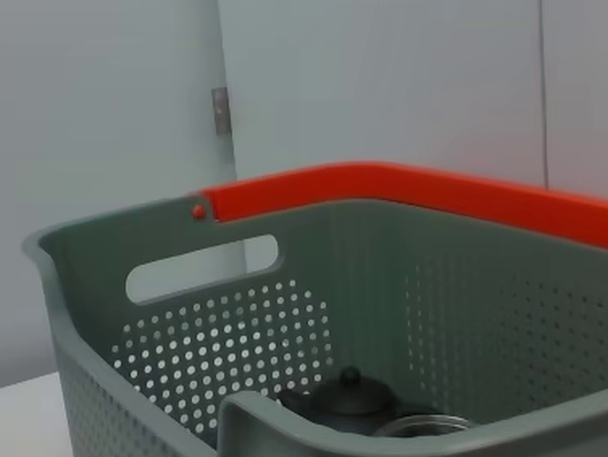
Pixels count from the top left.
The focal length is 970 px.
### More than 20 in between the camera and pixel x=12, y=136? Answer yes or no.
Yes.

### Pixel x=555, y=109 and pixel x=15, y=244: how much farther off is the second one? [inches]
10.7 in.

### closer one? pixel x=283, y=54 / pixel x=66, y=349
Pixel x=66, y=349.

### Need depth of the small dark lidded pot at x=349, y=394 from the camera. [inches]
24.8 in.

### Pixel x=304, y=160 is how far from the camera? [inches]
29.8 in.

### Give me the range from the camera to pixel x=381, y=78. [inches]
25.7 in.

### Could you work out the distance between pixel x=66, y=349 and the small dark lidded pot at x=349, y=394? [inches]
8.4 in.

